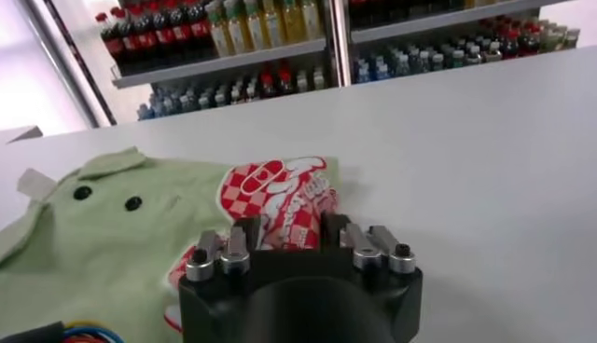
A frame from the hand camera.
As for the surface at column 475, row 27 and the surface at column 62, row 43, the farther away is the surface at column 62, row 43.
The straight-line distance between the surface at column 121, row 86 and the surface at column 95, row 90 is 0.10 m.
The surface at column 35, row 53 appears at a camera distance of 1.70 m.
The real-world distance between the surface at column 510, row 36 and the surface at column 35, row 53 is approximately 2.34 m.
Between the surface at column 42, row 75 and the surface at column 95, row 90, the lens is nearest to the surface at column 95, row 90.
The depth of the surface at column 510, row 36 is 1.13 m.
